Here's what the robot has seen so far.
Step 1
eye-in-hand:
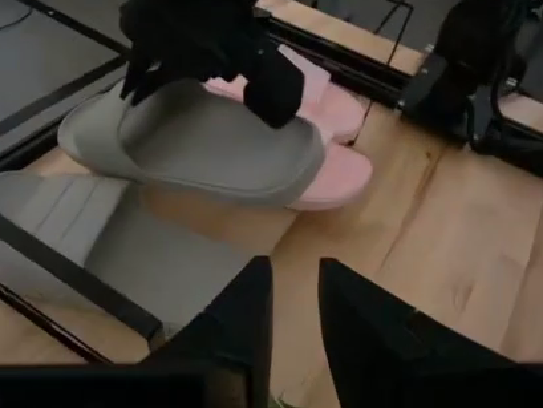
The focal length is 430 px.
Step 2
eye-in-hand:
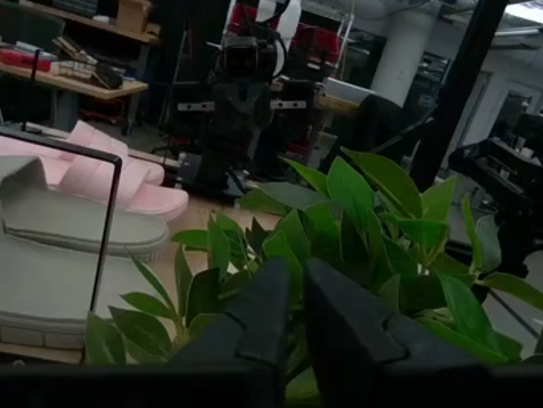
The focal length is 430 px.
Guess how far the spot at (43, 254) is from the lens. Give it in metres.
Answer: 0.314
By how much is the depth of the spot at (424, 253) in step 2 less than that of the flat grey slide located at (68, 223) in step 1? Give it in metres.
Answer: 0.165
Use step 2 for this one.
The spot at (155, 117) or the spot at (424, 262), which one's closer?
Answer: spot at (424, 262)
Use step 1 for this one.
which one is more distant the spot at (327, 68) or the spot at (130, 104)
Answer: spot at (327, 68)
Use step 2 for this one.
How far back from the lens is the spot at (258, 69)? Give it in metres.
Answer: 0.591
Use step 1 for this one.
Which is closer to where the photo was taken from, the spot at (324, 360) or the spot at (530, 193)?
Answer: spot at (324, 360)
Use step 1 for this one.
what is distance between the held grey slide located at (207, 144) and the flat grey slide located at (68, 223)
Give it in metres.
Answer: 0.123
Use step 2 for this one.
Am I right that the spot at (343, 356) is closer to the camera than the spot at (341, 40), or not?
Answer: yes
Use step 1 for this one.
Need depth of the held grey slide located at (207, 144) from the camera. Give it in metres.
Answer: 0.346
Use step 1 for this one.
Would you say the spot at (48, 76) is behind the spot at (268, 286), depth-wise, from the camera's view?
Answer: yes
